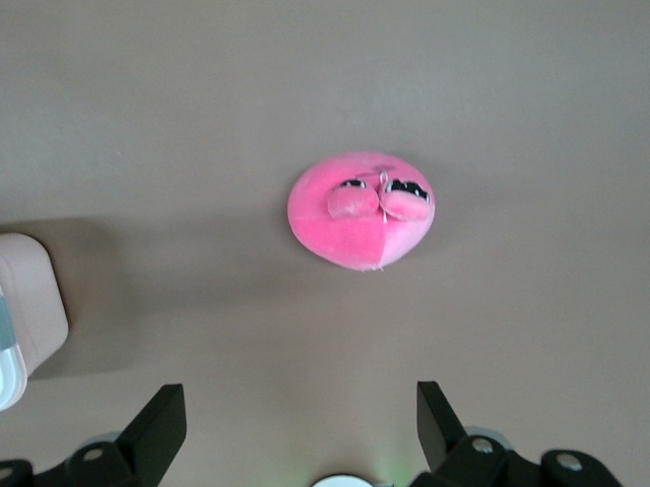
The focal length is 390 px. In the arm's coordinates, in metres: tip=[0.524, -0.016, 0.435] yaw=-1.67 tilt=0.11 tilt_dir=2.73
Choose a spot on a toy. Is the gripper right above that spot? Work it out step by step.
Toy: at (354, 218)
Going straight down, the gripper lands at: (324, 238)
Offset right in the image: about 0.034 m
Offset up in the image: about 0.032 m
Image right, in the arm's axes = (cos(yaw), sin(yaw)) = (cos(-1.67), sin(-1.67)) = (-0.099, -0.995)
Image up, in the arm's axes = (-sin(yaw), cos(yaw)) = (0.995, -0.099)
Move = offset right * image right + offset up * image up = 0.034 * (-0.099, -0.995) + 0.032 * (0.995, -0.099) = (0.028, -0.037) m
New position = tip + move = (0.524, -0.016) + (0.028, -0.037) = (0.552, -0.053) m
Length of the move = sqrt(0.028^2 + (-0.037)^2) = 0.046 m
Lined up (within 0.02 m)? 0.046 >= 0.02, so no
